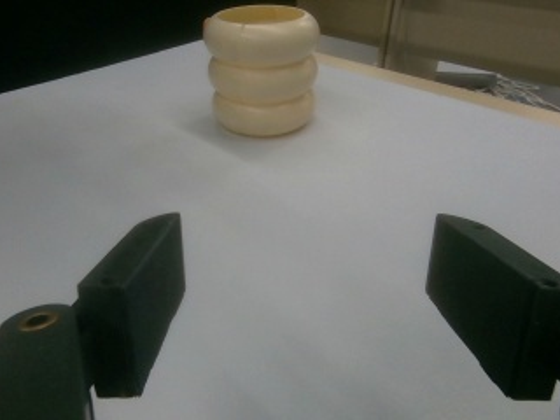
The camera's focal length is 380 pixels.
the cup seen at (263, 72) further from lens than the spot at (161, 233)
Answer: yes
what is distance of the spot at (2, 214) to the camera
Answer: 26.7 centimeters
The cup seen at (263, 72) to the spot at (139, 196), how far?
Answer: 14.4 centimeters
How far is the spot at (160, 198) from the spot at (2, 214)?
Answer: 11.2 centimeters
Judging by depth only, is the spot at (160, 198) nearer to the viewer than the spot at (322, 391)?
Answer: no
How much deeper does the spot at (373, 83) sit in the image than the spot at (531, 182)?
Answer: 16.7 centimeters
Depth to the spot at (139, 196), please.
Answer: 28.6 centimeters
